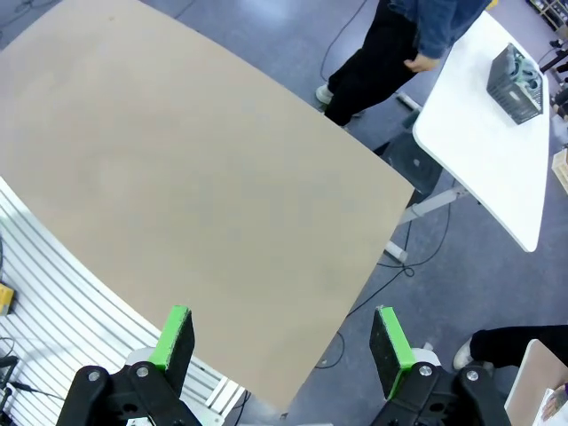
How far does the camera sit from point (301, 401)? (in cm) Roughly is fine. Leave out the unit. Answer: 142
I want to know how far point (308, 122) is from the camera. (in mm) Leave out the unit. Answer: 730
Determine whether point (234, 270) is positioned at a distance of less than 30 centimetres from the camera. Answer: Nope
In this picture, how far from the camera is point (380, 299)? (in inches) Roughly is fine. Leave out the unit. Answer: 65
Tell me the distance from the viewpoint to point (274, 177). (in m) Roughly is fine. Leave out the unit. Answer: 0.68
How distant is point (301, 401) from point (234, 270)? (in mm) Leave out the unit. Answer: 1154
